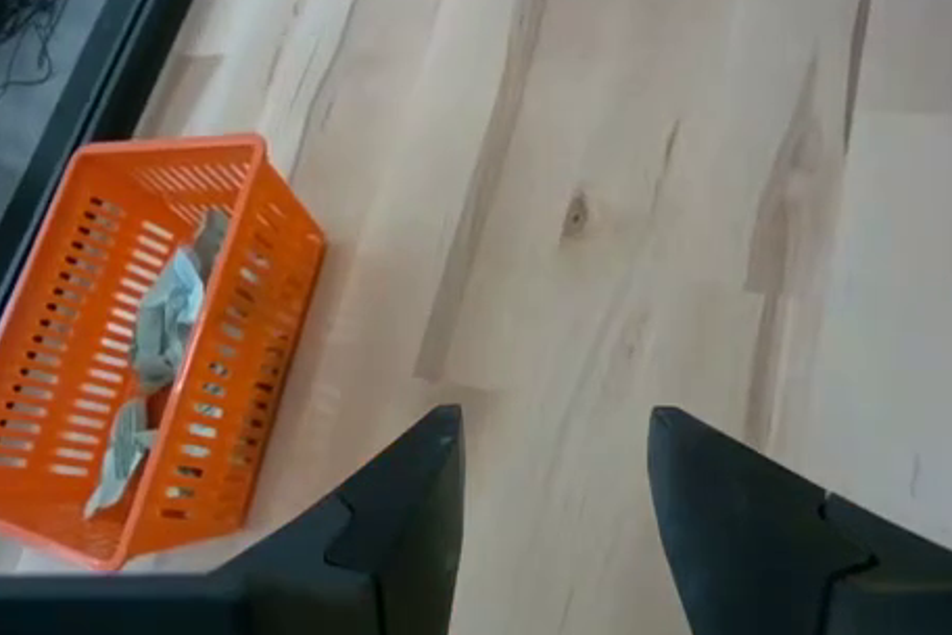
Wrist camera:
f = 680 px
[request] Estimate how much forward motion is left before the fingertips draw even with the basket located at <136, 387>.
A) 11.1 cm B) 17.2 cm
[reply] B)
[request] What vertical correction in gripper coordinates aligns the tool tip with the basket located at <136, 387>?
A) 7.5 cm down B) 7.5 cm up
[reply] A)
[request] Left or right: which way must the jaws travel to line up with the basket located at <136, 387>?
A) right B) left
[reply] B)
